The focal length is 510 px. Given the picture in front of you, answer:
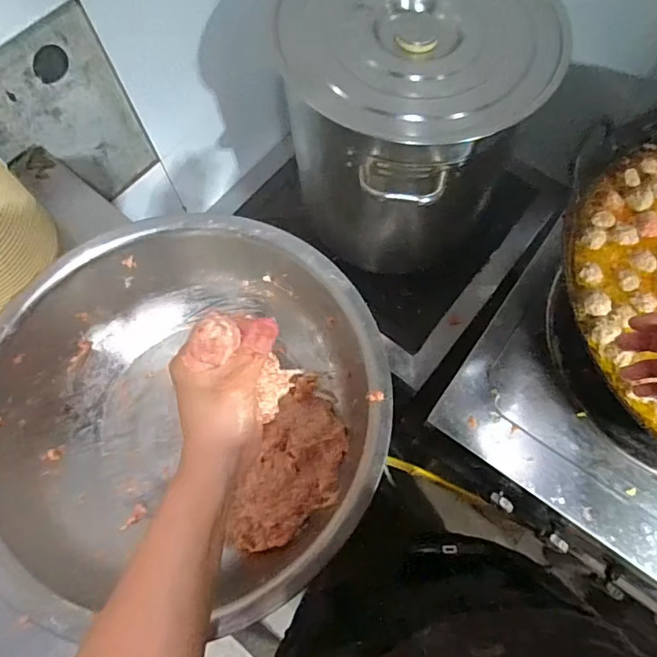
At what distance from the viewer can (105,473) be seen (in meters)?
0.538

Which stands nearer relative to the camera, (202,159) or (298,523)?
(298,523)

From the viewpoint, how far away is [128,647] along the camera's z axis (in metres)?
0.296

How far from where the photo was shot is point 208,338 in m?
0.330

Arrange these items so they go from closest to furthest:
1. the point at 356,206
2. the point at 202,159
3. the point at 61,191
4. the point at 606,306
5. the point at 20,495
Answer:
1. the point at 20,495
2. the point at 606,306
3. the point at 61,191
4. the point at 356,206
5. the point at 202,159

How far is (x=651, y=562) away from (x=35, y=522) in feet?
2.135

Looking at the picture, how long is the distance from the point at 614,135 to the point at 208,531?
59.7 centimetres

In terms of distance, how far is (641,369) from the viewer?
400 mm

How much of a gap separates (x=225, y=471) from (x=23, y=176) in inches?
21.96

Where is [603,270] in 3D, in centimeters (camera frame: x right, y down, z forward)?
(30.5, -6.4, 54.9)

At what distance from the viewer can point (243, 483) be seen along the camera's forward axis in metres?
0.502

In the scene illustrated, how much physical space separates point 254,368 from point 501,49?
1.967ft

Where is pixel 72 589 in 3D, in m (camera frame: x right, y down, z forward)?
(-0.224, 0.228, 0.462)

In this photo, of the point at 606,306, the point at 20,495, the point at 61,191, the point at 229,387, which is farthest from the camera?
the point at 61,191

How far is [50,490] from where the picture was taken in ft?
1.640

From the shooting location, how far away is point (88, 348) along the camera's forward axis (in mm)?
563

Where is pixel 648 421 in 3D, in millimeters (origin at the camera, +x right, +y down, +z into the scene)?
(320, 92, 494)

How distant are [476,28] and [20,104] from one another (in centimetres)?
60.8

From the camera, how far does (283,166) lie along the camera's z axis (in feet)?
3.550

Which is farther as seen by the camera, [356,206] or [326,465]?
[356,206]

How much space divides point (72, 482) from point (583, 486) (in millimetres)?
571

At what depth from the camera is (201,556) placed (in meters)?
0.322
